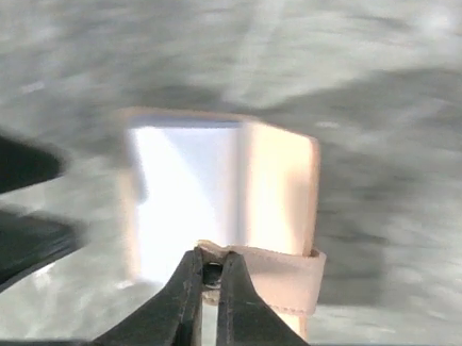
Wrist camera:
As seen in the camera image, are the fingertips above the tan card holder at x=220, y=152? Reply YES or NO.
NO

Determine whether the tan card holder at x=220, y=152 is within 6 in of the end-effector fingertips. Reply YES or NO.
YES

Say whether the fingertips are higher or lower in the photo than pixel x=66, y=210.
lower

